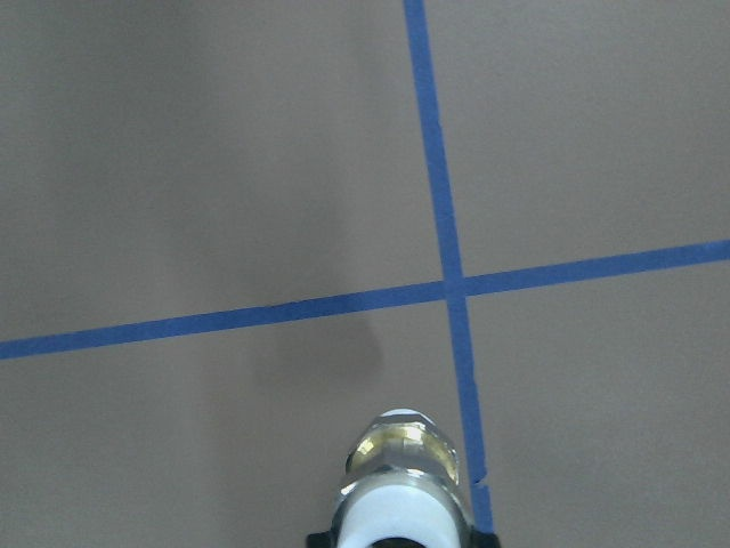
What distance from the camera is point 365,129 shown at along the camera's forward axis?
10.48 inches

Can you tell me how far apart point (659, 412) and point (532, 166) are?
0.14 metres

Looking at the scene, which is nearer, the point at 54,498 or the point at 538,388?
the point at 538,388

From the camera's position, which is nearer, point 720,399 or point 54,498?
point 720,399

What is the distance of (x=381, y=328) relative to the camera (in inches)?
10.79

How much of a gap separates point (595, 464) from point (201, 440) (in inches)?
8.18

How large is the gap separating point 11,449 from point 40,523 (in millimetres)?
46

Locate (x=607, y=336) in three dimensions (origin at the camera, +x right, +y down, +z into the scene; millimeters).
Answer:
(120, 30, 263)

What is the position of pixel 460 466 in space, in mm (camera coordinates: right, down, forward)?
(50, 99, 276)

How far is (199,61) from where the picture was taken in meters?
0.27

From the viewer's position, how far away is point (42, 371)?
295mm

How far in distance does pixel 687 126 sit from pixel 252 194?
0.705ft

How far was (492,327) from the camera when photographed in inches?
10.56

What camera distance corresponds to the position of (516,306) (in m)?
0.27

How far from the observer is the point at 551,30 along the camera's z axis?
25.4 centimetres

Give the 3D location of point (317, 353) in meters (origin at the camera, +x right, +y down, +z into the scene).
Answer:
(-0.025, 0.041, 0.279)

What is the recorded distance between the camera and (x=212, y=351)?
0.933ft

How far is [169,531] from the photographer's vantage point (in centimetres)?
29.6

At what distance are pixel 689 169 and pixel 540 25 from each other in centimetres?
9.9

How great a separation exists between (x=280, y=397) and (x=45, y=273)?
0.15 m
